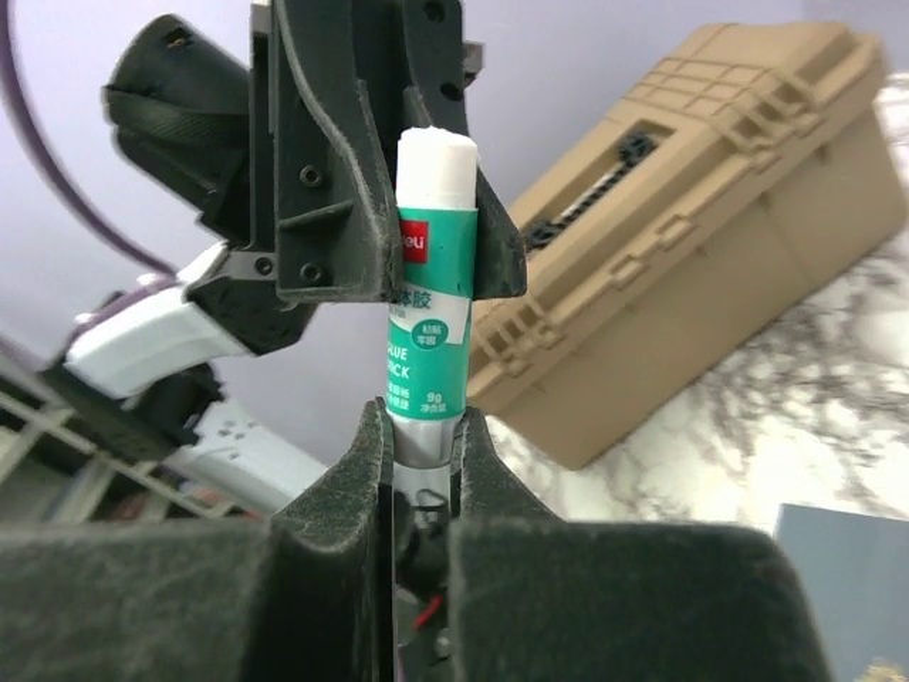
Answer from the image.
<question>For this image, determine the depth of the green-and-white glue stick located at [436, 159]. Round it.</question>
<answer>11cm.</answer>
<question>How long is the green-and-white glue stick located at [436, 159] from one end to the other? Round it.</question>
<answer>8cm.</answer>
<question>How wide must the gripper open to fit around the green-and-white glue stick located at [436, 159]? Round it.</question>
<answer>2cm.</answer>
